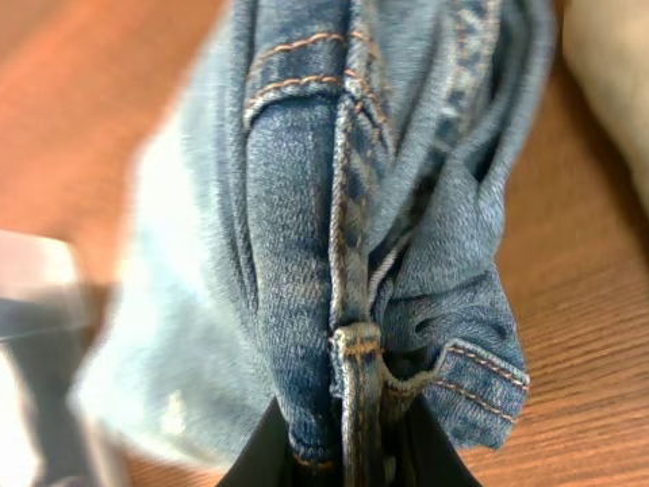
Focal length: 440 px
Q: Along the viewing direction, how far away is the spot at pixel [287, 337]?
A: about 76 mm
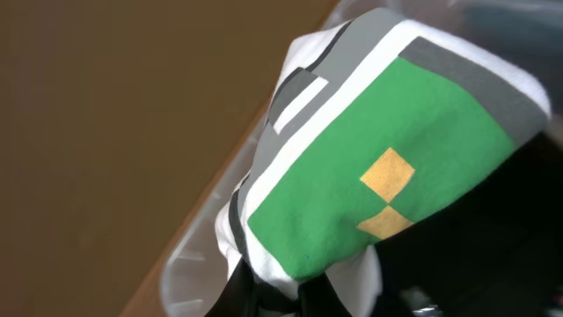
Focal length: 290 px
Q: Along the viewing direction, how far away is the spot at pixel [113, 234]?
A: about 361 mm
